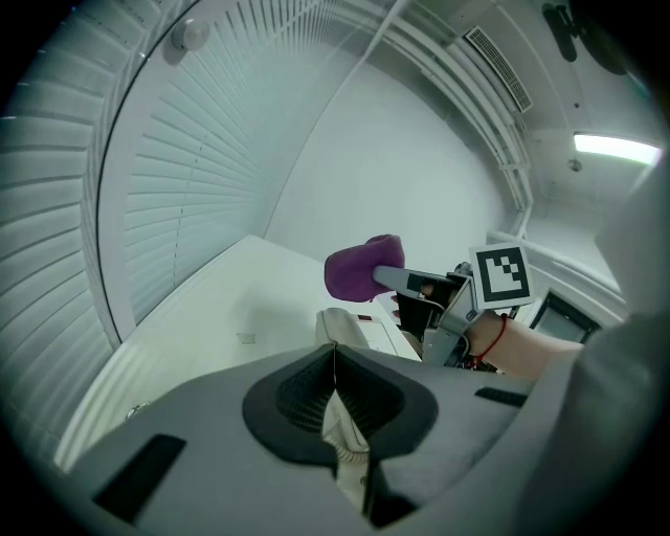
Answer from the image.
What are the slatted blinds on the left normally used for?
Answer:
They are normally used to block or control light and give privacy.
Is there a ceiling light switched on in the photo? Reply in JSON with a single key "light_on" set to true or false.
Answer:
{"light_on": true}
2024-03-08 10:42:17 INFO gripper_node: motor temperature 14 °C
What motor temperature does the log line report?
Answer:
The log line reports a motor temperature of 14 °C.
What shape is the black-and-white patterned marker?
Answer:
The marker is square.
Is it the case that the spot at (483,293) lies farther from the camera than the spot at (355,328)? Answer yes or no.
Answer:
No.
